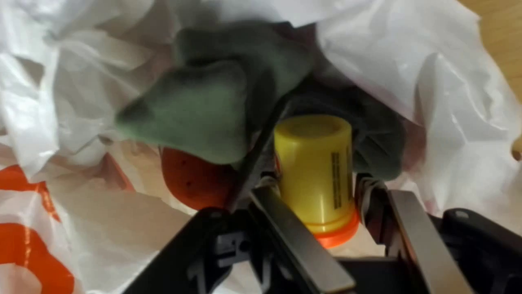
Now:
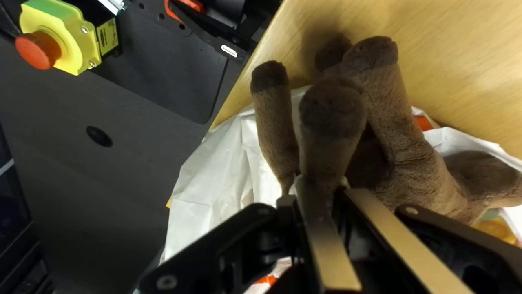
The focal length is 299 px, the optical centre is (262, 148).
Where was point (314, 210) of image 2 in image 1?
on the gripper
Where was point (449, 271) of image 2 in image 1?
on the gripper
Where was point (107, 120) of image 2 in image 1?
out of view
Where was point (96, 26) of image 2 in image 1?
out of view
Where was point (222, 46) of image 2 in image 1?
out of view
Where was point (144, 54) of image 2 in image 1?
out of view
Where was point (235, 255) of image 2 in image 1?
on the gripper
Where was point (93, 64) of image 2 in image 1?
out of view
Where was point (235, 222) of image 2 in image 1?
on the gripper
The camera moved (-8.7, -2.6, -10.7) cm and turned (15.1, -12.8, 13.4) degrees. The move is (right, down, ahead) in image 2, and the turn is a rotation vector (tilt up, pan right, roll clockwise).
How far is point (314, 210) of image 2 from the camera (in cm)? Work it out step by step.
Match in image 1: it moves with the camera, so can't triangulate
Depth ≈ 11.3 cm
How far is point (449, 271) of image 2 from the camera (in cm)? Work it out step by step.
Match in image 1: it moves with the camera, so can't triangulate
Depth ≈ 7.8 cm
